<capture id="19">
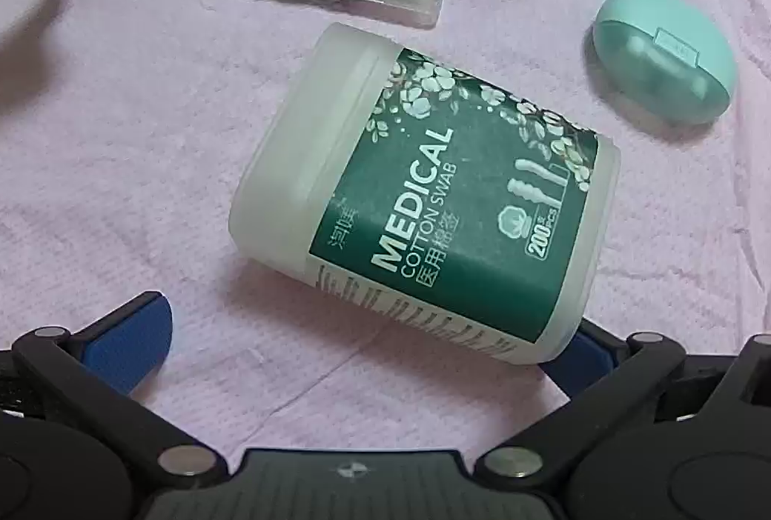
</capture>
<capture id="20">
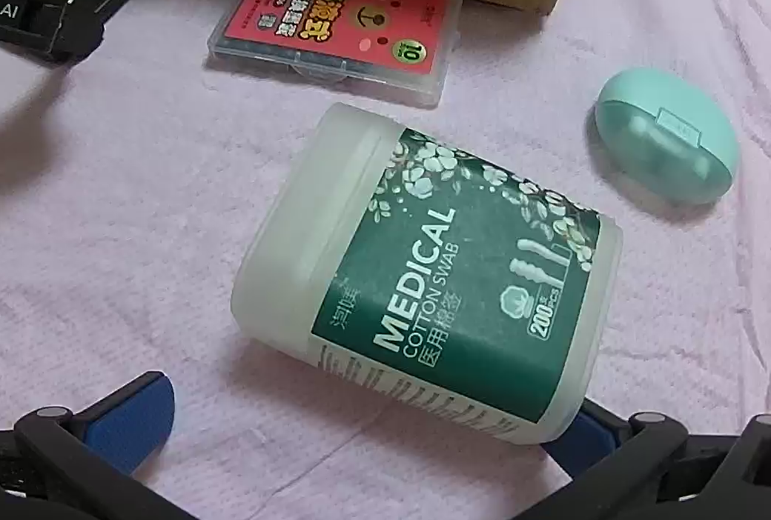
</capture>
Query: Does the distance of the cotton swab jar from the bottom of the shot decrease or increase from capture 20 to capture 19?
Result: increase
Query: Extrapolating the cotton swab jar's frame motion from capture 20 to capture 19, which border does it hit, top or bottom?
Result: top
